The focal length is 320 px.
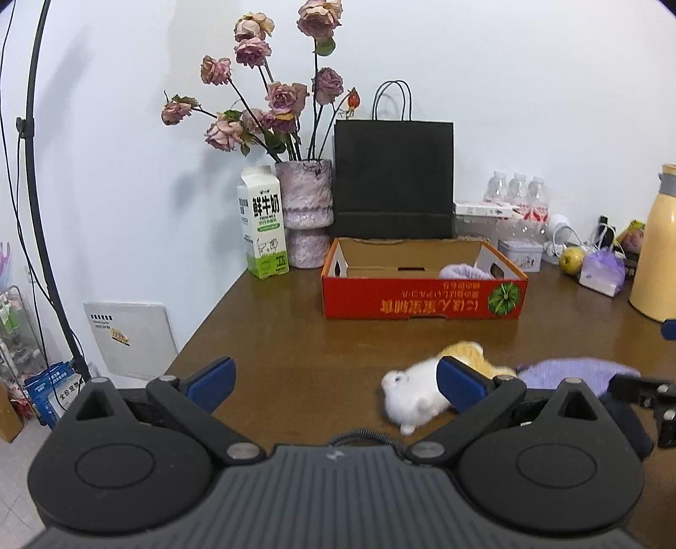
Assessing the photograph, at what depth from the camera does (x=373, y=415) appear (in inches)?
11.83

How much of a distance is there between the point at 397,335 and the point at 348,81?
595 mm

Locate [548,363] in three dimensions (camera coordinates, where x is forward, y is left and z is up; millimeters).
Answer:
(298, -246, -96)

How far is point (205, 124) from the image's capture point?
0.70 metres

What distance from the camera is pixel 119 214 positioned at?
79.6 centimetres

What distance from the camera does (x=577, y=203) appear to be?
70.3 centimetres

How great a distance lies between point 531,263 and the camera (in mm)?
646

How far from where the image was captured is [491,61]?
587 millimetres

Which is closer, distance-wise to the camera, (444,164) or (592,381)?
(592,381)

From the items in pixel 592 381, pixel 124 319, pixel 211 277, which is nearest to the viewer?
pixel 592 381

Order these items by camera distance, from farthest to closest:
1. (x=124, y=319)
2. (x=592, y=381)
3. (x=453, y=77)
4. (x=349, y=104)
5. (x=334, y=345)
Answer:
1. (x=124, y=319)
2. (x=453, y=77)
3. (x=349, y=104)
4. (x=334, y=345)
5. (x=592, y=381)

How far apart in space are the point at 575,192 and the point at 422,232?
52.7 centimetres

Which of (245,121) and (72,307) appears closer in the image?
(245,121)

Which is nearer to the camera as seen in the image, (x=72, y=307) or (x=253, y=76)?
(x=253, y=76)

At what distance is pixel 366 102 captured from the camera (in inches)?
26.18

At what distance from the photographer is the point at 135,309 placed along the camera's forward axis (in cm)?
90.7

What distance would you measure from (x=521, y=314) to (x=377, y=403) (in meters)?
0.32

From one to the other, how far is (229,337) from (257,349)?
0.187ft

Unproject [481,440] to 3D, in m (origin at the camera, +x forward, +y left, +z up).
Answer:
(0.059, -0.033, -0.036)

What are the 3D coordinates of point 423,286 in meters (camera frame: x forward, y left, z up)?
(0.450, -0.127, -0.008)

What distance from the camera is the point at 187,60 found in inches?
24.58

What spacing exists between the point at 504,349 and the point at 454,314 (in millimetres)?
104

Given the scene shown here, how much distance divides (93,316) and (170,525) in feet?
4.20
